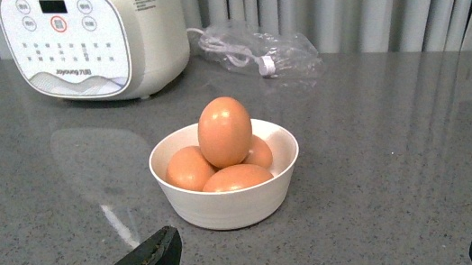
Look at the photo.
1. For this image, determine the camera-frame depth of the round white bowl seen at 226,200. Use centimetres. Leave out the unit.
24.7
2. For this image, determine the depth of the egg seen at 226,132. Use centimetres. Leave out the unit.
27.1
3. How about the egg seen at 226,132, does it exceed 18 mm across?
yep
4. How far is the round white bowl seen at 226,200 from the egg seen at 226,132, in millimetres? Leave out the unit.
54
